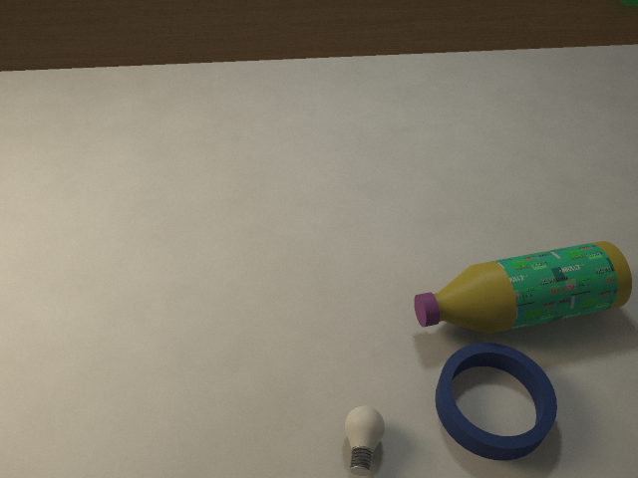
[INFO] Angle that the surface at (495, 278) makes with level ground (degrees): 4 deg
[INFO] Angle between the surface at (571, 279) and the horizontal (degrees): 29 deg
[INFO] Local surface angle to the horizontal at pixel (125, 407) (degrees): 0 deg
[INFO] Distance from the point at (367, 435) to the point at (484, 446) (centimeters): 9.4 cm
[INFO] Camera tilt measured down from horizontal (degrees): 48 deg
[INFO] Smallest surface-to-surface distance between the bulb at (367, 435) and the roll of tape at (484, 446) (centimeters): 5.1 cm
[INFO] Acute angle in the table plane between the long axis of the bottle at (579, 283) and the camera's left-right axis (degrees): 13 deg
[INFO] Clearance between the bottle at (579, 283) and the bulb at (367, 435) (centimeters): 9.0 cm
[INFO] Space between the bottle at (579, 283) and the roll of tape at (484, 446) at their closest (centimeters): 1.1 cm
